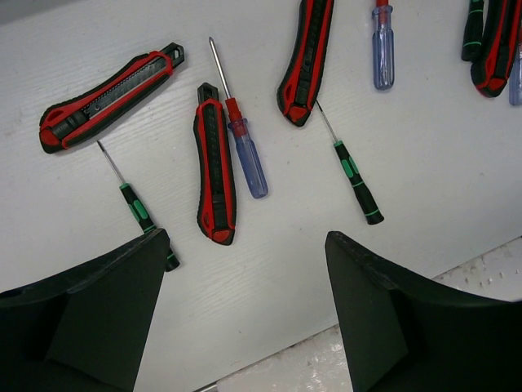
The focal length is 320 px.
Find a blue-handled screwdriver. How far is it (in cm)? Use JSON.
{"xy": [249, 159], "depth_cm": 31.9}
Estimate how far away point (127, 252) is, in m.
0.11
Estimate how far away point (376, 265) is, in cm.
9.9
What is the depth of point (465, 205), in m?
0.37
